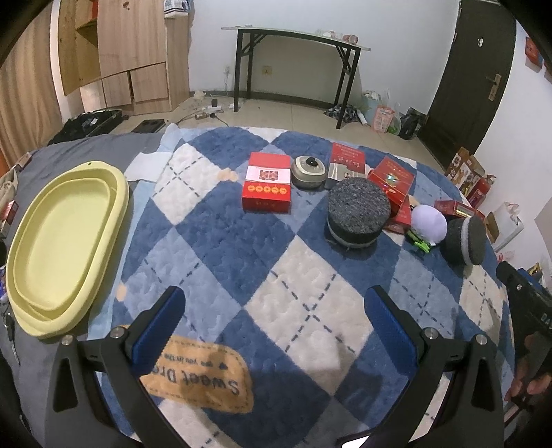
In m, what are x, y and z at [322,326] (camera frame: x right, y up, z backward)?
(0.046, -0.094, -0.182)

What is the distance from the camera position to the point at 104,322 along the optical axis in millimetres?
157

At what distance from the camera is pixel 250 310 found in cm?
18.6

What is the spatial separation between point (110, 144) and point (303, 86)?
6.083ft

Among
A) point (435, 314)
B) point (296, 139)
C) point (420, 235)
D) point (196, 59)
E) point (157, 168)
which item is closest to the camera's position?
point (435, 314)

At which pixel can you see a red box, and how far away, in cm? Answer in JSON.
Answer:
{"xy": [267, 186], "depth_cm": 23.5}

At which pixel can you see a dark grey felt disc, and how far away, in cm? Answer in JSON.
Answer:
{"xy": [359, 212], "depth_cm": 19.0}

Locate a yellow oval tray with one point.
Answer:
(66, 248)

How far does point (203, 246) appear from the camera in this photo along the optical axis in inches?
8.66

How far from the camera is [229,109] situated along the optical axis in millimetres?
1514

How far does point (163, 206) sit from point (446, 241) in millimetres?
396

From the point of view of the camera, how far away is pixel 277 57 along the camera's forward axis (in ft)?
4.671

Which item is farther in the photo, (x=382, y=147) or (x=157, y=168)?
(x=382, y=147)

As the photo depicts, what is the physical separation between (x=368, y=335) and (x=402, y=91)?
228.9cm

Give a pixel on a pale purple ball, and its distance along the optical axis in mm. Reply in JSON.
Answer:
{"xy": [430, 222], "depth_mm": 227}

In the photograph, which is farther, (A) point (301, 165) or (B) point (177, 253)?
(A) point (301, 165)

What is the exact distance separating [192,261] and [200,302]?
0.046 metres

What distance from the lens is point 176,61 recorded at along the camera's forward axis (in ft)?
4.002

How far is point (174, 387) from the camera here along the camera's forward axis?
13.5 cm

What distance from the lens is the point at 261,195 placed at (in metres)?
0.228

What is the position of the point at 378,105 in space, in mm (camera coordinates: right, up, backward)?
(934, 1087, -1493)

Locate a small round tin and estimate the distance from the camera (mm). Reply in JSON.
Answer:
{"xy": [308, 171], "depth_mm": 265}
